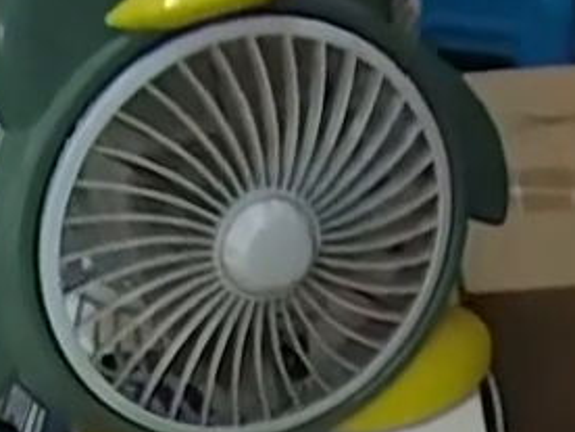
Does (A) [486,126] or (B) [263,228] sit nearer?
(B) [263,228]

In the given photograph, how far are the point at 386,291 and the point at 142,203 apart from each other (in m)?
0.13

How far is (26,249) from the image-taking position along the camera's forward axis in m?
0.49

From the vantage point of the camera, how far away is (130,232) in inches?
19.47

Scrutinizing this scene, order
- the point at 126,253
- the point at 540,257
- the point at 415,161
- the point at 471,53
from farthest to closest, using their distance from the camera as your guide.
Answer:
1. the point at 471,53
2. the point at 540,257
3. the point at 415,161
4. the point at 126,253

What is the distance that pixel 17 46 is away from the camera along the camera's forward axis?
1.594 ft

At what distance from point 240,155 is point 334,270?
68 mm

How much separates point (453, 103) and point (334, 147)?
0.06 metres

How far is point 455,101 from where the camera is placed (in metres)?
0.57

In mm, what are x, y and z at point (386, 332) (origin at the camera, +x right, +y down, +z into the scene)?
(45, 53, 565)

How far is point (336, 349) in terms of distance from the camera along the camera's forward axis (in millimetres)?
557

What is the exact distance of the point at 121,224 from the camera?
19.40 inches

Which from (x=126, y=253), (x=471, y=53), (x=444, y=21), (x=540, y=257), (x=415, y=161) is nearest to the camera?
(x=126, y=253)

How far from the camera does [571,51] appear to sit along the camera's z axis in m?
2.00

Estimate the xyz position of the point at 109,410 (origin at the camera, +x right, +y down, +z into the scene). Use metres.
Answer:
(-0.075, 0.082, 0.522)

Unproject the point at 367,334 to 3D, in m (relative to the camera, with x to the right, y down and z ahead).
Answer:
(0.036, 0.054, 0.560)

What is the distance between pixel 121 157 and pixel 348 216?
10.3 cm

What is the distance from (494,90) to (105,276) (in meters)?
0.66

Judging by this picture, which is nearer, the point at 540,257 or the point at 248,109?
the point at 248,109

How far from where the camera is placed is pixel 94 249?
0.49m

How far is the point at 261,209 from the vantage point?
50.5 cm

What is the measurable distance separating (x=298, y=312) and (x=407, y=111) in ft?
0.33

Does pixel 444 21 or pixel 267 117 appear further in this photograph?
pixel 444 21
